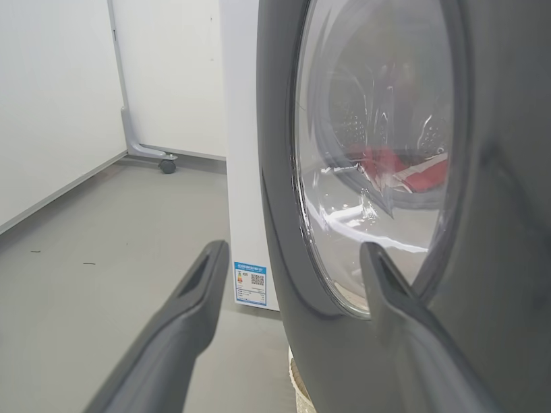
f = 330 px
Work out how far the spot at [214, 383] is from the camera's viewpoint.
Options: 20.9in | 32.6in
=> 20.9in
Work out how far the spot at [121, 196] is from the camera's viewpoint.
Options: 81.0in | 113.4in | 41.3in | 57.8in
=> 41.3in
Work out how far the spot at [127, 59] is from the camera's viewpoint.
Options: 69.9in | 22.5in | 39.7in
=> 39.7in
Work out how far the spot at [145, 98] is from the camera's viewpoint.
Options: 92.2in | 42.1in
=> 42.1in
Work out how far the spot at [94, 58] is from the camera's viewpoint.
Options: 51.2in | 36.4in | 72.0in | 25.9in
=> 36.4in
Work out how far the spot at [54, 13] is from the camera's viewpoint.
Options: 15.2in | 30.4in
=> 30.4in
